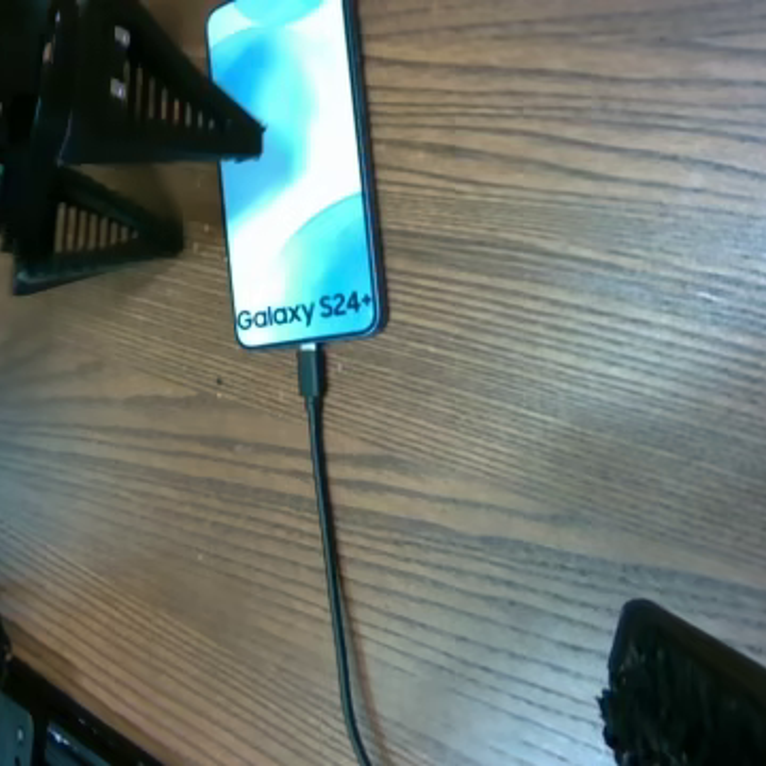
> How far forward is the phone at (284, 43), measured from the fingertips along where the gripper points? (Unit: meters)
0.255 meters
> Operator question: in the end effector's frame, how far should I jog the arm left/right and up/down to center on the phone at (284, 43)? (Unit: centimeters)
left by 1.4 centimeters, up by 8.0 centimeters
